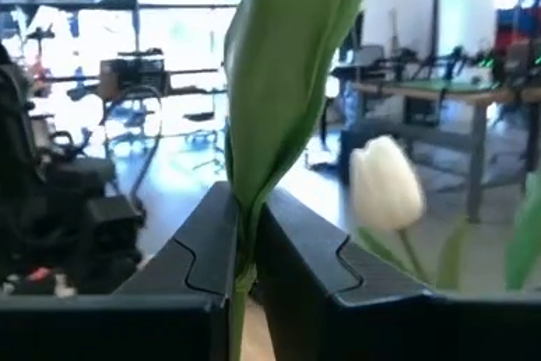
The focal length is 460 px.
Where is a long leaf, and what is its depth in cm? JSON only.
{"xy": [537, 216], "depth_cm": 27.7}
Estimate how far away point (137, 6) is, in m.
4.935
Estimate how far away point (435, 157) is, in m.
3.511
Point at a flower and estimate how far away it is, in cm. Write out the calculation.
Location: (387, 193)
Opposite edges: (366, 145), (399, 228)
Size in the image = sqrt((399 - 366)**2 + (228 - 145)**2) = 89 px
Real size ~ 4.4 cm
Distance from the camera = focal length * real size / size in the image = 460 * 4.4 / 89 = 22.7 cm
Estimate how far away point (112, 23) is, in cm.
488.0
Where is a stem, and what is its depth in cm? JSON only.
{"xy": [403, 234], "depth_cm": 23.3}
